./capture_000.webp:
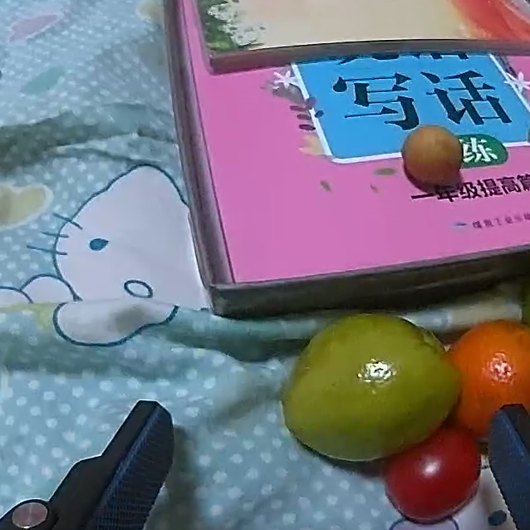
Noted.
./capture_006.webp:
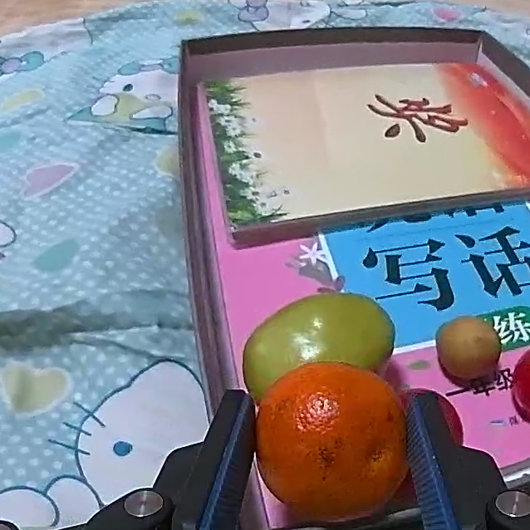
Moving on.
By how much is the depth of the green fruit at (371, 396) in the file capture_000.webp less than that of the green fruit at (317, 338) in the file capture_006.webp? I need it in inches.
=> 1.0 in
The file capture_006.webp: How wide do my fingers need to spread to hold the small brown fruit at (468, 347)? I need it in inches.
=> approximately 0.9 in
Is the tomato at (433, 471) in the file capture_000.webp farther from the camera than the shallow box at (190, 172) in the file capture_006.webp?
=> no
